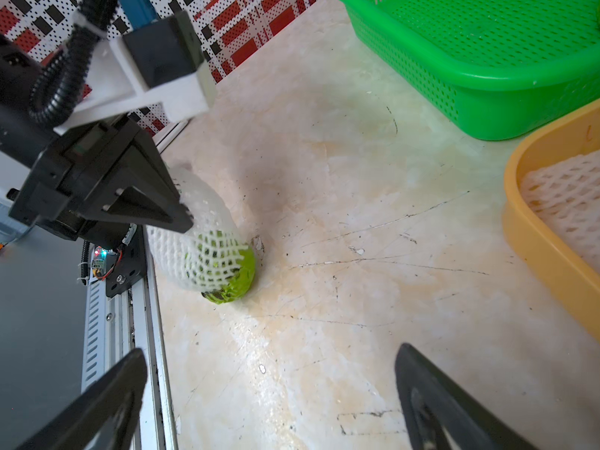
Prompt: How far is the green basket @ x=524, y=57 laterally from where the fingertips are, in cm?
Response: It's 27.3 cm right.

Prompt: What's the forward offset of the green basket @ x=524, y=57 from the fingertips along the tool axis, in cm?
Response: Roughly 25.2 cm ahead of the tips.

